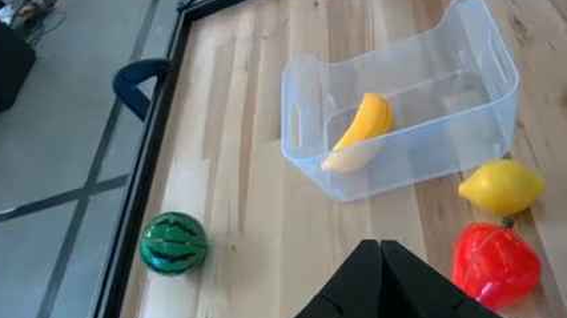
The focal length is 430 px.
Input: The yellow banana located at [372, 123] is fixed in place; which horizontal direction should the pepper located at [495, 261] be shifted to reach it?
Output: left
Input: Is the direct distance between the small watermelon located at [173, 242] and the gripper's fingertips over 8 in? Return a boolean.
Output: True
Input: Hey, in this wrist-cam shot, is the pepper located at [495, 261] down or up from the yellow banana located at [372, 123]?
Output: down
